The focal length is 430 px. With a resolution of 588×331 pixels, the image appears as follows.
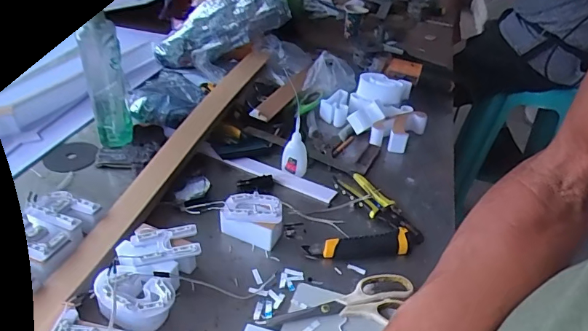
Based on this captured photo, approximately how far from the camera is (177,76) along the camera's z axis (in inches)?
39.79

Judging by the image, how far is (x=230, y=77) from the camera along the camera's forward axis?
968 mm

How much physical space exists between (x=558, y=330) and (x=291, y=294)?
0.348 m

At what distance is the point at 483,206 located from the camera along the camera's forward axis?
0.362 metres

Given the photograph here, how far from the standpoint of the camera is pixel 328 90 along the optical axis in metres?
0.955

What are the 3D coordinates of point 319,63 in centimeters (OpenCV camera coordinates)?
(6.0, -23.5, 98.8)

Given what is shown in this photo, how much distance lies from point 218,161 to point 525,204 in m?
0.534

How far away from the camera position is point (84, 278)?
0.502 m

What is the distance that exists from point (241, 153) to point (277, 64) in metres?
0.352

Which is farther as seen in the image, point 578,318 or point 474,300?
point 474,300

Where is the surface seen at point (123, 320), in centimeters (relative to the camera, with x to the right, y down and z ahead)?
(-19.2, 17.4, 48.0)

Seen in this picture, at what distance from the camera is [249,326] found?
1.654ft

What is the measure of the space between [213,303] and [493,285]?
13.15 inches

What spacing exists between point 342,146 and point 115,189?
0.418 meters

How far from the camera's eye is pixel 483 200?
0.368m

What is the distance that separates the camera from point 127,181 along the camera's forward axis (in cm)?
70.4

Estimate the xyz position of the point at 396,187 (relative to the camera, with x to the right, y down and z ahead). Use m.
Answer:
(0.178, 0.039, 0.744)

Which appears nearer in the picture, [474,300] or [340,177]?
[474,300]

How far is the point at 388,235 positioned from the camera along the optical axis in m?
0.631

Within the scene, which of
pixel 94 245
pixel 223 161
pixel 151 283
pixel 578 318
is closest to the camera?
pixel 578 318

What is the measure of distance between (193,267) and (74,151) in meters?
0.356

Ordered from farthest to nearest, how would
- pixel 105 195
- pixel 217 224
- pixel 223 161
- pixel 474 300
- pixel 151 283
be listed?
pixel 223 161
pixel 105 195
pixel 217 224
pixel 151 283
pixel 474 300

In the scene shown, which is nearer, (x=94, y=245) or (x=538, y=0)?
(x=94, y=245)
